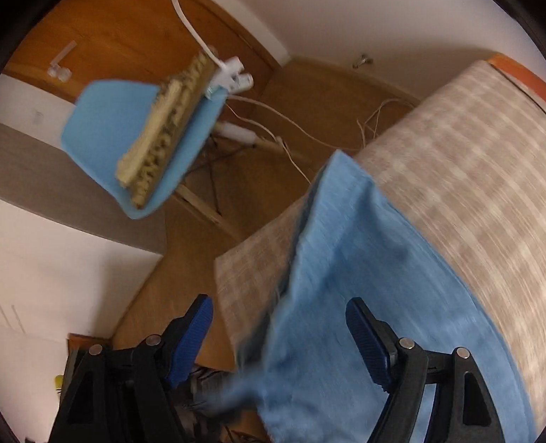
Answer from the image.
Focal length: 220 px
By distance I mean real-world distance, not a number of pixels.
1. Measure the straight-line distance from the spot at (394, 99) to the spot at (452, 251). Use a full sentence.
The spot at (394, 99) and the spot at (452, 251) sit about 70 cm from each other.
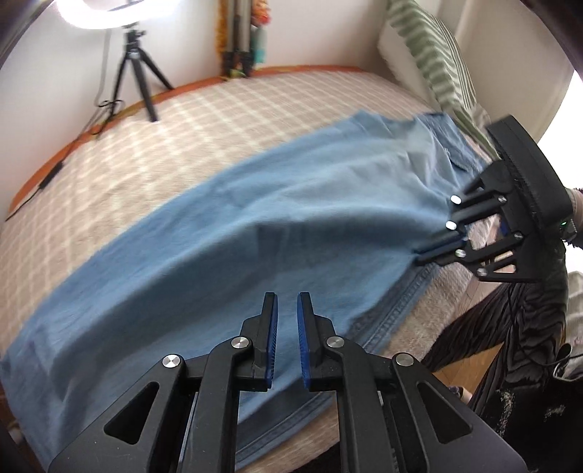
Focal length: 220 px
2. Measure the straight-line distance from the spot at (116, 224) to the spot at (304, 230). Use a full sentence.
The spot at (116, 224) and the spot at (304, 230) sit about 20 cm from each other.
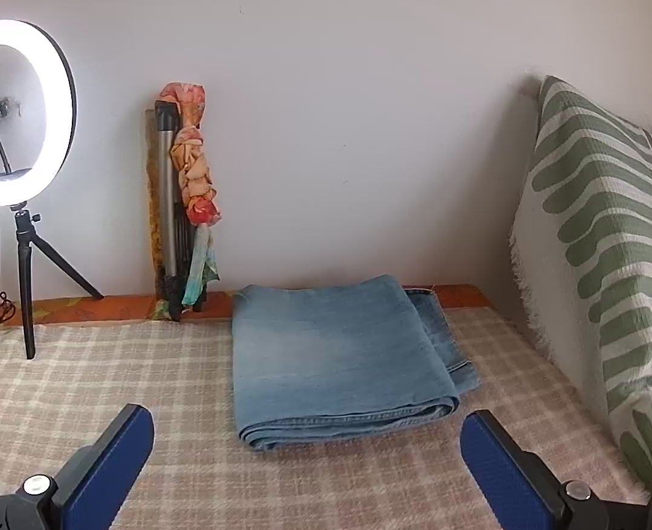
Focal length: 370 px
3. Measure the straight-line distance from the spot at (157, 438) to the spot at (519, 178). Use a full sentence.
The spot at (157, 438) and the spot at (519, 178) sit about 67 cm from each other.
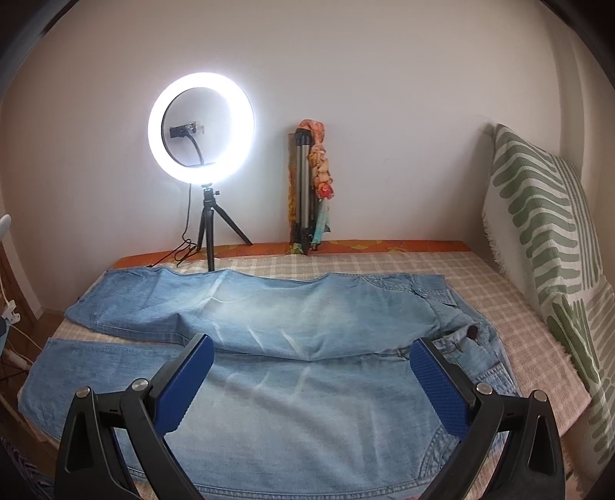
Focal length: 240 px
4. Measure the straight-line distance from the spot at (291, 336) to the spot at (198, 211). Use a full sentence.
The spot at (291, 336) and the spot at (198, 211) sit about 45 cm from each other.
